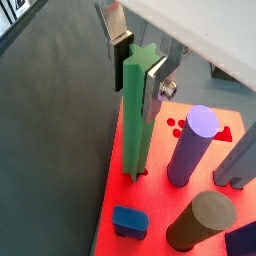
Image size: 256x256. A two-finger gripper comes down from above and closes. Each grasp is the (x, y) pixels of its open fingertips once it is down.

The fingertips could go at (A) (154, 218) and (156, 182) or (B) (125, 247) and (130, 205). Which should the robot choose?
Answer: B

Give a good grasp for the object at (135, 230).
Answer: [[127, 249], [132, 205]]

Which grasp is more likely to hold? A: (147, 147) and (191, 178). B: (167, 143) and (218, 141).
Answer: B

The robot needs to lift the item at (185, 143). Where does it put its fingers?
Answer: [[172, 126], [214, 158]]

